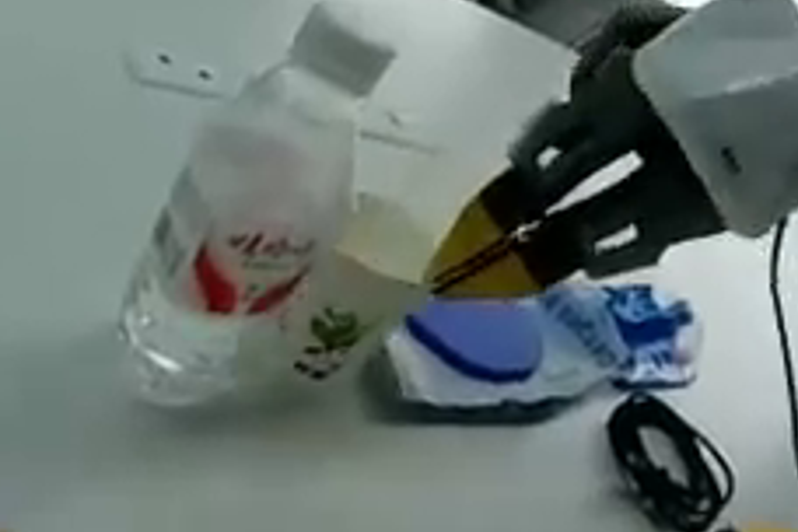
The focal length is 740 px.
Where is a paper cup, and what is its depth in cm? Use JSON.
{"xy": [362, 288], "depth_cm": 30.5}
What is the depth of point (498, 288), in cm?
31.0
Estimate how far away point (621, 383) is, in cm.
51.1
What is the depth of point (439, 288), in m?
0.32
